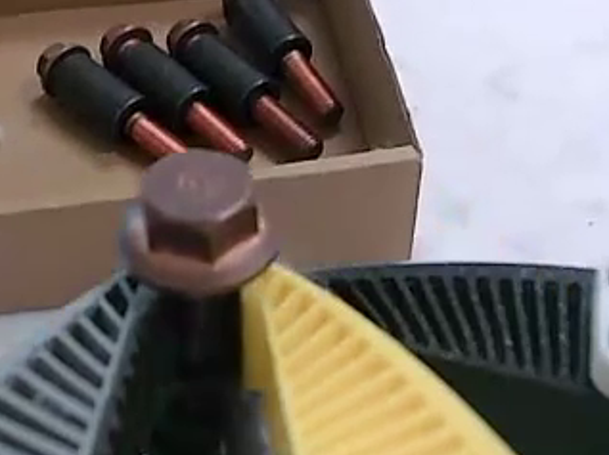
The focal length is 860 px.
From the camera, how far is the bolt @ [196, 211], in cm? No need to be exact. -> ~12 centimeters
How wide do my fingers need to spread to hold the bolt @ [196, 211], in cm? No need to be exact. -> ~2 centimeters
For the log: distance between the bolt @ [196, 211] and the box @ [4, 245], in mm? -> ~158 millimeters
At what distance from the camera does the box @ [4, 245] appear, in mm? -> ~259 millimeters
